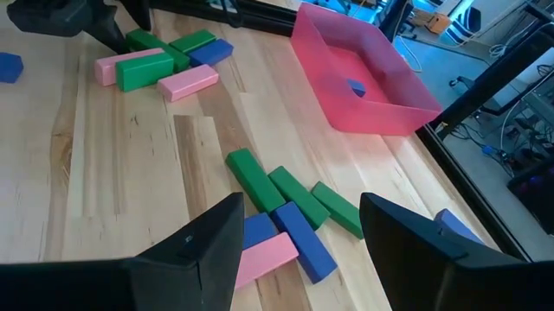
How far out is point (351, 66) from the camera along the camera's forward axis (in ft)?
1.837

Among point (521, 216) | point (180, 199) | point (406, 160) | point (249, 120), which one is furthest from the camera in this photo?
point (521, 216)

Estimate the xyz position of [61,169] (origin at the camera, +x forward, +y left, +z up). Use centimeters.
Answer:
(22.6, 18.0, -1.1)

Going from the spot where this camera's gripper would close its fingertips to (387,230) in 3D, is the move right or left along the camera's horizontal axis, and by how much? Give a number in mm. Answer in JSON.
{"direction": "right", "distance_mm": 21}

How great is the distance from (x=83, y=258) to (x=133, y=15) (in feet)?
0.940

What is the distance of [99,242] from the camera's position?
0.206 metres

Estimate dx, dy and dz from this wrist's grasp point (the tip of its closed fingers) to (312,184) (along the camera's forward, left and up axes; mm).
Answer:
(218, -22, -15)

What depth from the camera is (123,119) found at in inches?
10.98

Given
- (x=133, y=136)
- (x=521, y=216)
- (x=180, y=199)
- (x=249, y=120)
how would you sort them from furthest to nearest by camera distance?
(x=521, y=216) > (x=249, y=120) > (x=133, y=136) > (x=180, y=199)

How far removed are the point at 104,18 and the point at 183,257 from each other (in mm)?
301

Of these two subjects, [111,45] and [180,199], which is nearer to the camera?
[180,199]

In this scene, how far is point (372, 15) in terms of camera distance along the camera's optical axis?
3.527 m

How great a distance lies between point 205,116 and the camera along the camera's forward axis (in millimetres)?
326

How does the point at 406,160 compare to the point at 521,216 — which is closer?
the point at 406,160

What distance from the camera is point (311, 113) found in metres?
0.411

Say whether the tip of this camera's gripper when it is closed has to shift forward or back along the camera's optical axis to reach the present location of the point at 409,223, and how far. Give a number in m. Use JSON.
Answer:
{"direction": "back", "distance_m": 0.030}

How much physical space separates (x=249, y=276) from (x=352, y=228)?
0.421ft

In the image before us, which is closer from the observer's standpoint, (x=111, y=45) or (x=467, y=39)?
(x=111, y=45)

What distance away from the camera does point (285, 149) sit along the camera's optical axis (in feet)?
1.131

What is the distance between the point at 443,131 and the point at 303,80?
2.166 m

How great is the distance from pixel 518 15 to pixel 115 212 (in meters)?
5.164

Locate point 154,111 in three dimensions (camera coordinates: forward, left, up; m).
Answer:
(0.301, 0.138, 0.048)

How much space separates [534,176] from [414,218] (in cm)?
283.1

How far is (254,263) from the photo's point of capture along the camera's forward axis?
22.9 cm

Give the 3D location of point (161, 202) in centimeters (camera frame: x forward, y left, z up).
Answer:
(24.3, 10.5, -4.0)

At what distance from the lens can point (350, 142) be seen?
16.02 inches

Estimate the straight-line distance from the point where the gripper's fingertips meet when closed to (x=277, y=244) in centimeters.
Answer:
15.0
